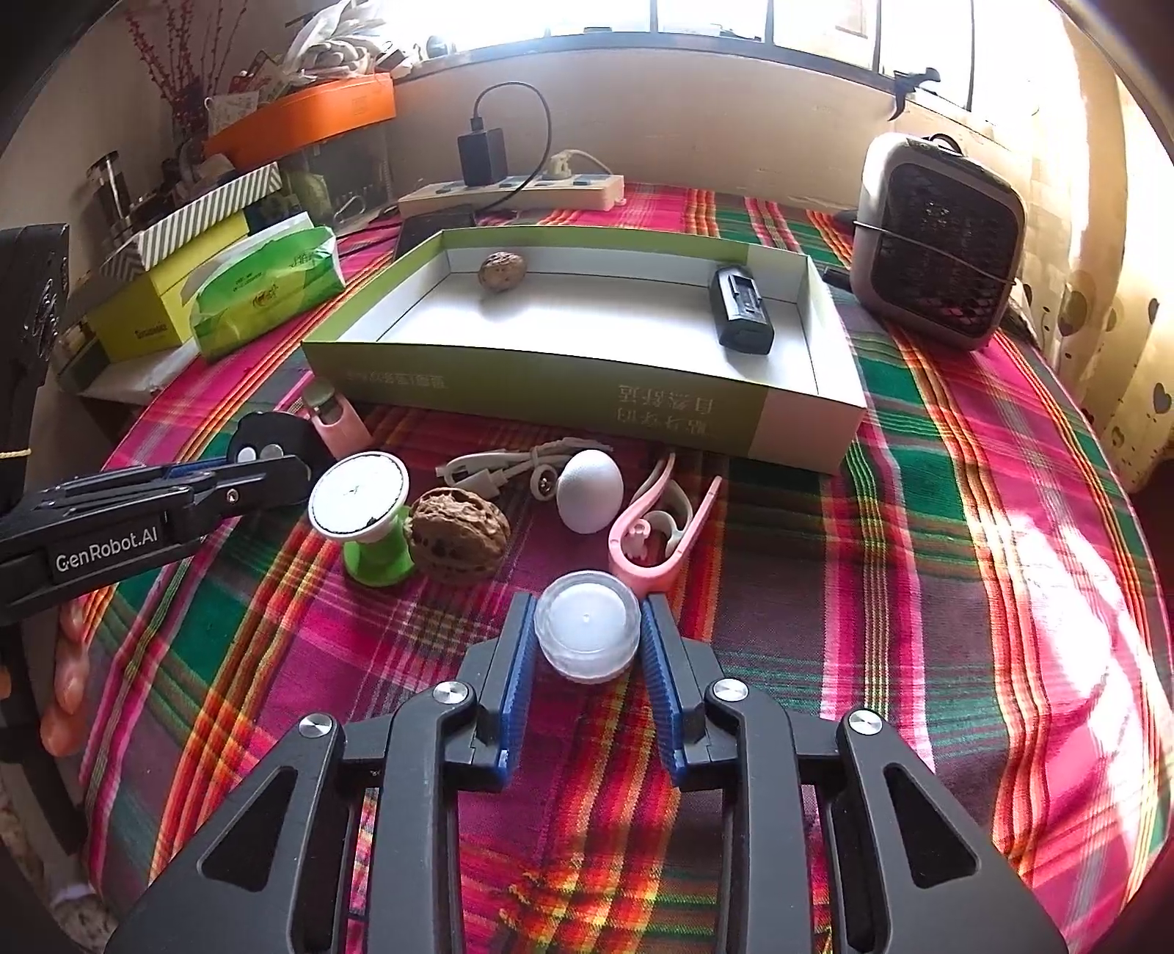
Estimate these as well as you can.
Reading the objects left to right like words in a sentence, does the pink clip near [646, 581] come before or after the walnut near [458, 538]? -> After.
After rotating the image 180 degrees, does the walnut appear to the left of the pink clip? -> No.
